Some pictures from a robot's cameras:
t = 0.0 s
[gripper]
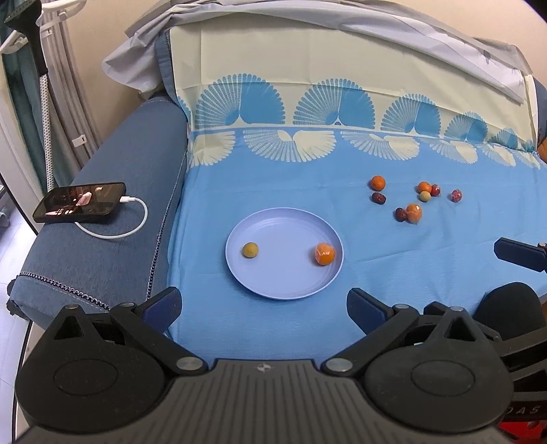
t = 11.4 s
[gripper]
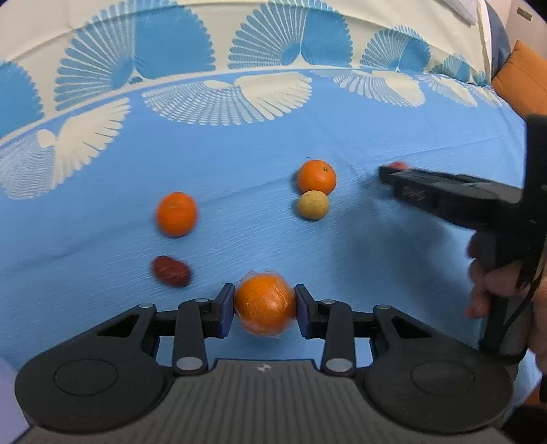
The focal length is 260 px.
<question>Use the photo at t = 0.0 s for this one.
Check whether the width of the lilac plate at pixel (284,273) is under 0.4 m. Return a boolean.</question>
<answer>true</answer>
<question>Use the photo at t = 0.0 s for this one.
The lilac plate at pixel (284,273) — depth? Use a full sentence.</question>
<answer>Looking through the camera, the lilac plate at pixel (284,273) is about 0.412 m away.</answer>
